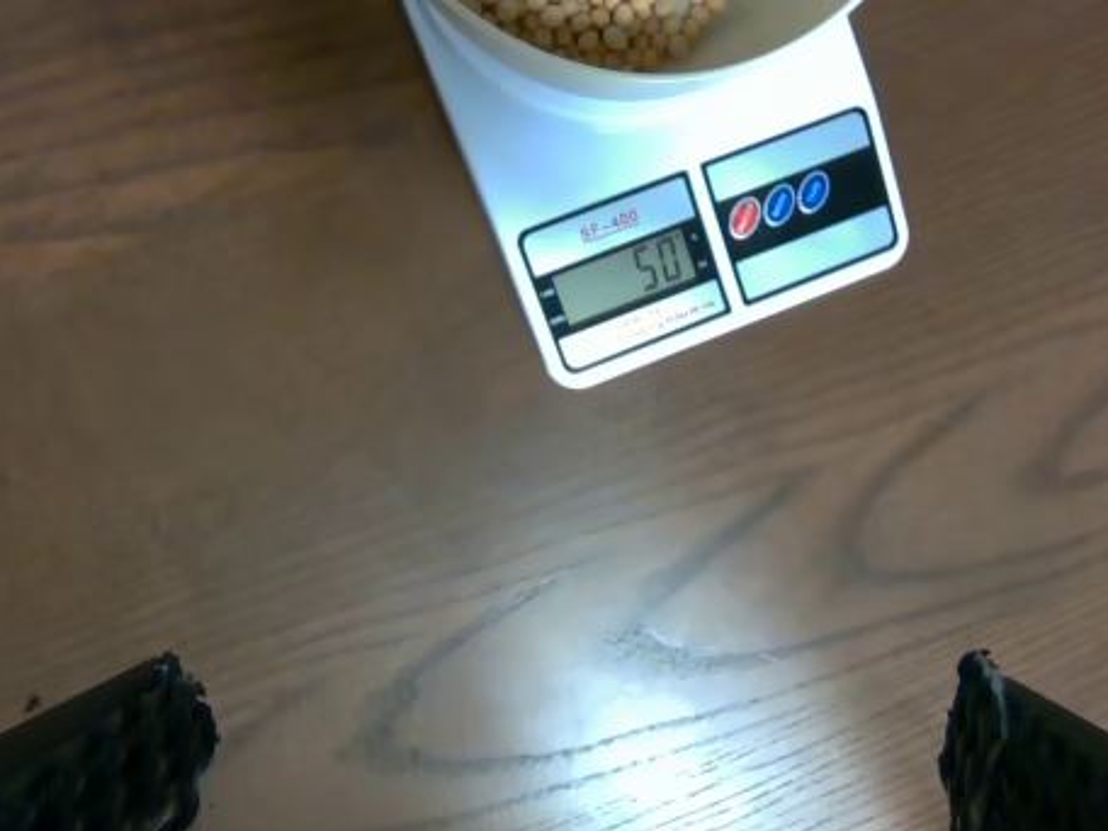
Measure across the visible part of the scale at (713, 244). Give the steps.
Physical span ≈ 15.1 cm
Opposite edges: (481, 200), (859, 54)
Apparent span = √((859 - 481)² + (200 - 54)²) = 405 px
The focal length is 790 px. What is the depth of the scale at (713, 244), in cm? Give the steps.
Distance from the camera = focal length · physical span / apparent span = 790 · 15.1 / 405 = 29.5 cm
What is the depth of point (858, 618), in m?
0.332
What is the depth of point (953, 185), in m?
0.321
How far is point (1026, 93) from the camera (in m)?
0.322
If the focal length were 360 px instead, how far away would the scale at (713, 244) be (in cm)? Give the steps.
Distance from the camera = focal length · physical span / apparent span = 360 · 15.1 / 405 = 13.4 cm
